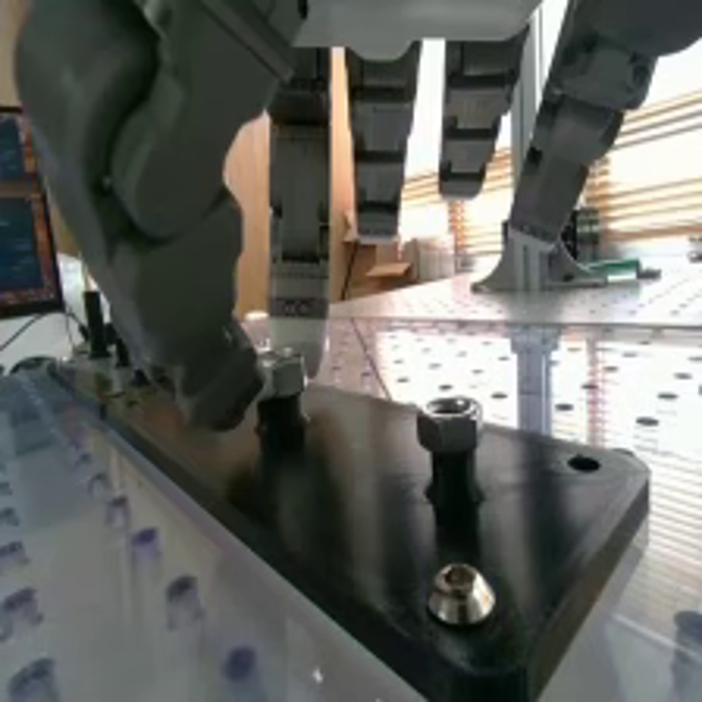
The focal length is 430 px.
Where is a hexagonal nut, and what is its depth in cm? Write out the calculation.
Location: (446, 424)
Edge pixels: (418, 426), (481, 426)
Size in pixels = 481 − 418 = 63 px
Real size ≈ 1.2 cm
Distance from the camera = focal length × real size / size in pixels = 430 × 1.2 / 63 = 8.2 cm
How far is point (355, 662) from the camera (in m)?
0.06
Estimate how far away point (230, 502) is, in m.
0.10
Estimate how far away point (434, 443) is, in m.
0.09
